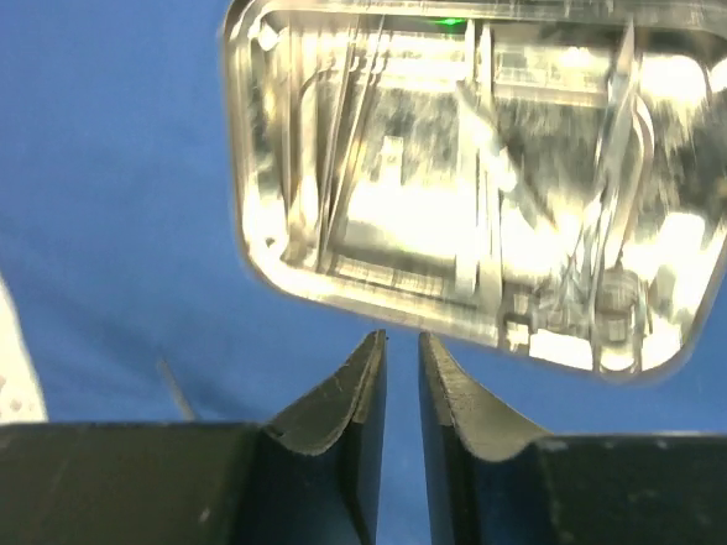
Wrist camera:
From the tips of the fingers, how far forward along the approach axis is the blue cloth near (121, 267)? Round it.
approximately 15 centimetres
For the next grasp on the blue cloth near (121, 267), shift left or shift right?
left
